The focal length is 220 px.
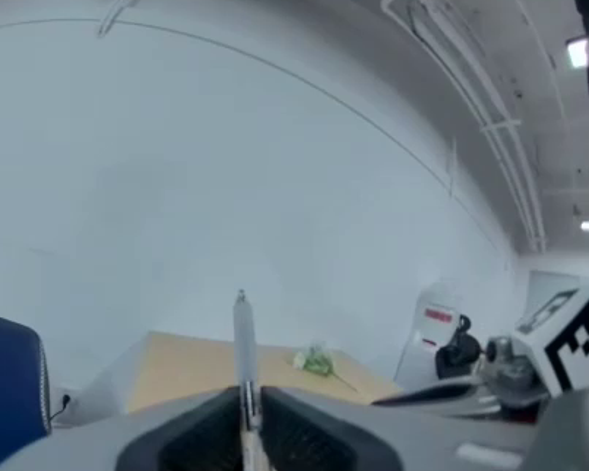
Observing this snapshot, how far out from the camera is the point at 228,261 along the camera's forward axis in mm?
879

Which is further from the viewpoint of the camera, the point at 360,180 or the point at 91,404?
the point at 360,180

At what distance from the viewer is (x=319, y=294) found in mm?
1098

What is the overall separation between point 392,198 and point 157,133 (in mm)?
1347

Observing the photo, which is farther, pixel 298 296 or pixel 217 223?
pixel 298 296

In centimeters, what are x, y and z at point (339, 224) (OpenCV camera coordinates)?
(23.7, -5.9, 119.1)

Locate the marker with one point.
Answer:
[243, 345]

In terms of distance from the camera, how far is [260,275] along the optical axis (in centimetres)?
94.6

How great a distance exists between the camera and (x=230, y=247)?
887 mm

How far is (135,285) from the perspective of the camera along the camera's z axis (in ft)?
2.23

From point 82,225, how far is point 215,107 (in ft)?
2.45

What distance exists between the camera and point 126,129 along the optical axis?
2.328 ft

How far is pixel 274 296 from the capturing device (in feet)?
3.19

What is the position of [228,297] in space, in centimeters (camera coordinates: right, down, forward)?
(-27.0, 25.7, 86.5)

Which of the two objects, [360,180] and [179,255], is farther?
[360,180]

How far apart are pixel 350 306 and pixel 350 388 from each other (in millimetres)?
546

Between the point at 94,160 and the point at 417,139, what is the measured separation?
2.05m

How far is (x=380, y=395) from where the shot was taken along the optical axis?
668 mm
